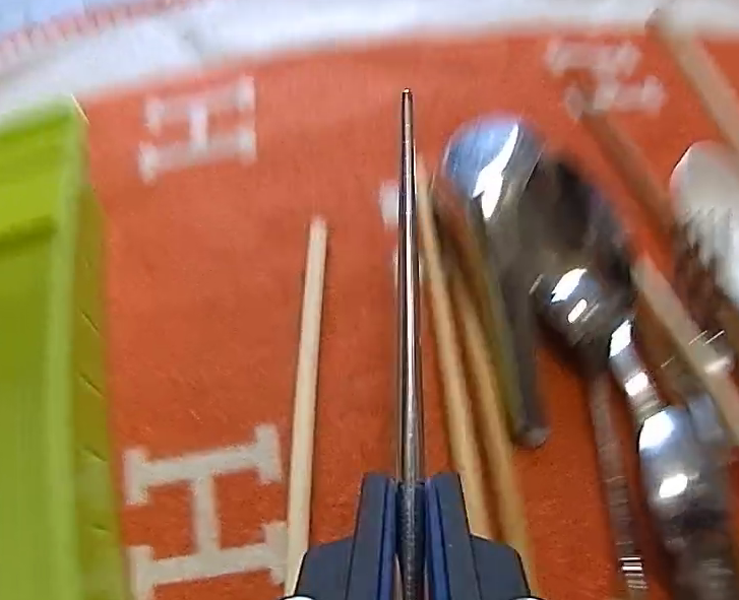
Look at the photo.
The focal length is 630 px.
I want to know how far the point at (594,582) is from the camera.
14.8 centimeters
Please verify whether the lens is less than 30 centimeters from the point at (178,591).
Yep
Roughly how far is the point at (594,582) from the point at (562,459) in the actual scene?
3.6 centimeters
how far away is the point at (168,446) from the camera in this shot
17.0 centimeters
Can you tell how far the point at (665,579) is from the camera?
14.6 centimeters
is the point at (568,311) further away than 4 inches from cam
Yep
